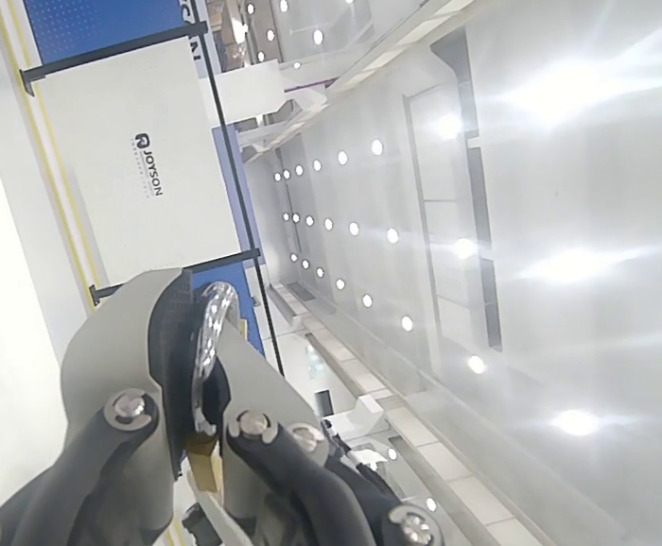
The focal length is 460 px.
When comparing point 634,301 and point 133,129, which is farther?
point 634,301

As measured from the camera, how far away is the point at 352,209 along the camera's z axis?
736.6 centimetres

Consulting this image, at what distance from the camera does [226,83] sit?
6.06 metres

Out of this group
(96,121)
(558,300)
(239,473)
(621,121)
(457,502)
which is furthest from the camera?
(457,502)

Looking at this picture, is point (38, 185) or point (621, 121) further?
point (621, 121)

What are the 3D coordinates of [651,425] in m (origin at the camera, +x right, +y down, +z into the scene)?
(2.427, 1.176, 3.927)

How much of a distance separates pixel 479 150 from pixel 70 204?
3.83 metres

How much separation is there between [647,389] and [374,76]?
174.09 inches

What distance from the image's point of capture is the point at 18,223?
192.9cm

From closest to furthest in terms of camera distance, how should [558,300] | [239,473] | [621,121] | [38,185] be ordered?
[239,473], [38,185], [621,121], [558,300]

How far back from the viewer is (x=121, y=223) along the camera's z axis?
276.6 centimetres

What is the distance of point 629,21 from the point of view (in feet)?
10.74

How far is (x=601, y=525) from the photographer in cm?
459.4

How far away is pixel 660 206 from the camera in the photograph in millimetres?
3481

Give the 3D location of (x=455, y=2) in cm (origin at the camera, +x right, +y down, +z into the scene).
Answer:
(101.9, -226.9, 427.0)

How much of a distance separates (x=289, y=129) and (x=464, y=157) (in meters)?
3.14

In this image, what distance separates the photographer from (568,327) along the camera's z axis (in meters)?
4.46

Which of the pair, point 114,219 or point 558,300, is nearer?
point 114,219

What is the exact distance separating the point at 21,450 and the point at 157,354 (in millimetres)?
428

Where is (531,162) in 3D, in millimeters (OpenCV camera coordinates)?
(1649, -912, 4366)

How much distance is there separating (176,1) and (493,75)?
291.9 cm

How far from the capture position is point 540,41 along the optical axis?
3.92 meters

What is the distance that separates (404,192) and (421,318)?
1.70m
